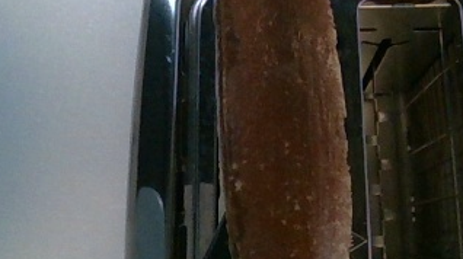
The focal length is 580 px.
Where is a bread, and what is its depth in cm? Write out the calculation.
Location: (278, 80)
Edge pixels: (220, 168), (345, 158)
Apparent span = sqrt((345 - 220)^2 + (168 - 158)^2) = 125 px
Real span ≈ 1.7 cm
Depth = focal length * real span / apparent span = 580 * 1.7 / 125 = 7.9 cm
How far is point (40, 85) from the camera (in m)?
0.428
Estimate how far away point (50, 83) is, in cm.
42.8
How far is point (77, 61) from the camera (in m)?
0.430
